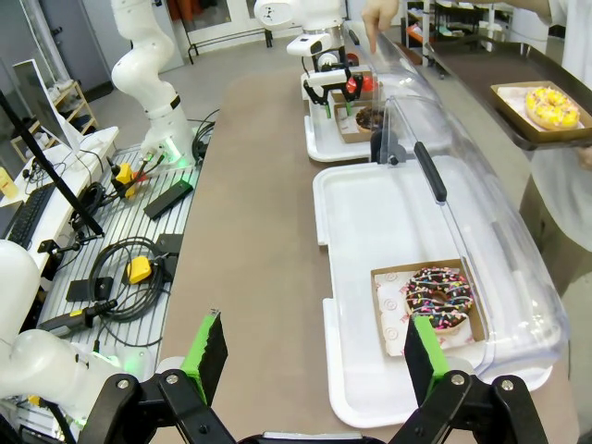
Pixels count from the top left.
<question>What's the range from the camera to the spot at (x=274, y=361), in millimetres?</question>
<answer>The spot at (x=274, y=361) sits about 435 mm away.</answer>
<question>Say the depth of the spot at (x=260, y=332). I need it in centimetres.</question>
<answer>It's about 47 cm away.</answer>
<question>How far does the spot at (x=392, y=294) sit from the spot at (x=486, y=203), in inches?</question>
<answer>About 8 in apart.</answer>
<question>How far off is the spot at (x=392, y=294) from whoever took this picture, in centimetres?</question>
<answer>About 46 cm from the camera.</answer>
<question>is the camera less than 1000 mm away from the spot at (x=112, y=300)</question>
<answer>yes</answer>
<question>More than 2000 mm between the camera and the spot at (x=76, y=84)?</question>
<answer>yes</answer>
